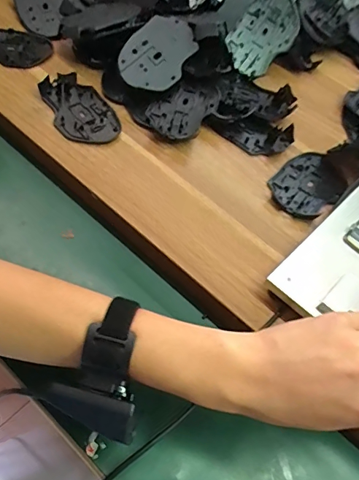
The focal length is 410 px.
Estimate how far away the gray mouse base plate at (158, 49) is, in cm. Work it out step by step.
Opposite edges: (178, 17), (136, 88)
Physical span: about 10.1 cm
Span in pixels = sqrt((178 - 136)^2 + (88 - 17)^2) = 82 px
Depth = focal length * physical span / span in pixels = 410 * 10.1 / 82 = 50.5 cm
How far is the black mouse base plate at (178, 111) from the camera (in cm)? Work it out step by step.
Opposite edges: (154, 133), (216, 89)
Physical span: about 9.4 cm
Span in pixels = sqrt((216 - 154)^2 + (133 - 89)^2) = 76 px
Depth = focal length * physical span / span in pixels = 410 * 9.4 / 76 = 50.7 cm
